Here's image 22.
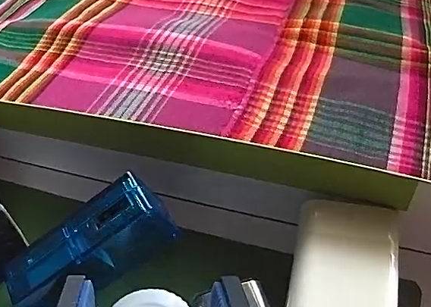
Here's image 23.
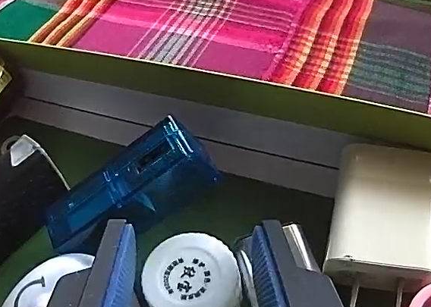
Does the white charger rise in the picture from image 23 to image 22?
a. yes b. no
b
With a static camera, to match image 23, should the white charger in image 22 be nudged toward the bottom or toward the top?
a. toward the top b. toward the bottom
a
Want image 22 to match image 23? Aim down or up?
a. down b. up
a
